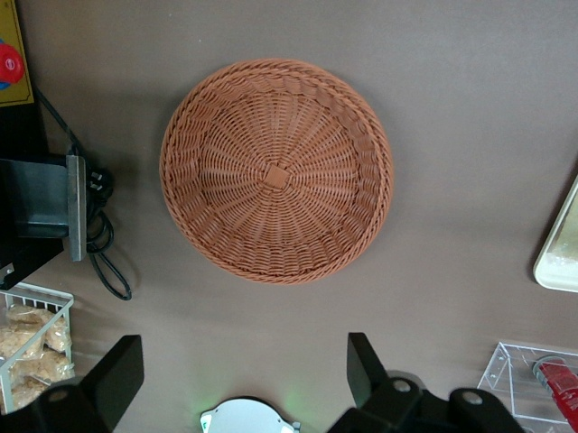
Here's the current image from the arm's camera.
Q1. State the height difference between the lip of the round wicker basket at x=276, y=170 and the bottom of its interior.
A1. Roughly 45 millimeters.

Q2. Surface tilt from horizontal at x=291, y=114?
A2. Roughly 2°.

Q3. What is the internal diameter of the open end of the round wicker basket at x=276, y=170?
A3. Roughly 273 millimeters.

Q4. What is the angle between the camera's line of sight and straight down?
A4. Roughly 24°.

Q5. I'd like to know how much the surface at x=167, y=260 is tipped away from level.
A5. Roughly 0°.

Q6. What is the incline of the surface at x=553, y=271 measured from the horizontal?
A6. Roughly 2°.

